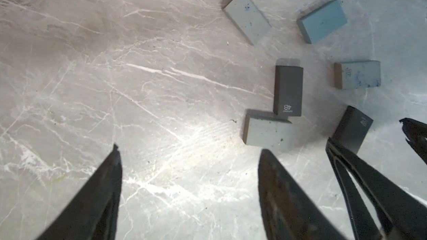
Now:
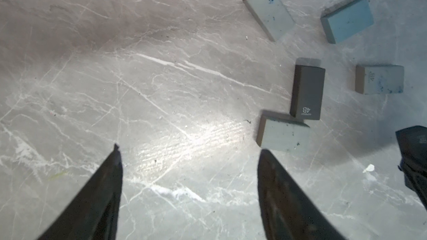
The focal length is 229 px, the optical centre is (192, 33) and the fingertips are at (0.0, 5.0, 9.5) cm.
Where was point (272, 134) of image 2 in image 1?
[256, 132]
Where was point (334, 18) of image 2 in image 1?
[308, 20]
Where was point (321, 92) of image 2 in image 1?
[300, 90]
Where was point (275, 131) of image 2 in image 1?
[259, 128]
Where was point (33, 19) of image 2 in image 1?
[33, 38]
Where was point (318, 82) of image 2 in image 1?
[297, 81]
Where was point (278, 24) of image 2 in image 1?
[255, 29]
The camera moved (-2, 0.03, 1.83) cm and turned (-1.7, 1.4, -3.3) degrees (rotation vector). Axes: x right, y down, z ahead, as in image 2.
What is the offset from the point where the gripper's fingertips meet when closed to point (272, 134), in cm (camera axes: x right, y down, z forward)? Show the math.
Same point in image 1: (256, 132)
Lens distortion: small
Without the rotation = (256, 132) rotated by (1.7, -1.4, 3.3) degrees = (244, 127)
Disparity in x = 244 - 272 = -28 px
Pixels from centre = 244 - 192 = 52 px
Depth = (focal length × move right - pixels from centre × move ahead) / disparity = (229 × (-2) - 52 × 1.83) / (-28) = (-458 - 95.16) / (-28) = -553.16 / (-28) = 19.8 cm
Right of the camera ≈ 6.9 cm
Down from the camera ≈ 8.2 cm
Offset = (right, down, depth) - fingertips = (6.9, 8.2, 19.8) - (0.0, 5.0, 9.5) = (6.9, 3.2, 10.3) cm
If I closed now, would that point be between the fingertips? no
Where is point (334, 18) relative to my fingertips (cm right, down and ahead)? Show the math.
Same point in image 1: (308, 20)
Lens distortion: small
Without the rotation = (308, 20) rotated by (1.7, -1.4, 3.3) degrees = (302, 20)
Disparity in x = 302 - 334 = -32 px
Pixels from centre = 302 - 192 = 110 px
Depth = (focal length × move right - pixels from centre × move ahead) / disparity = (229 × (-2) - 110 × 1.83) / (-32) = (-458 - 201.3) / (-32) = -659.3 / (-32) = 20.6 cm
Right of the camera = (x - centre x) × depth / focal length = (334 - 192) × 20.6 / 229 = 12.8 cm
Down from the camera = (y - centre y) × depth / focal length = (18 - 33) × 20.6 / 229 = -1.3 cm
Offset = (right, down, depth) - fingertips = (12.8, -1.3, 20.6) - (0.0, 5.0, 9.5) = (12.8, -6.3, 11.1) cm
If I closed now, would that point be between the fingertips? no
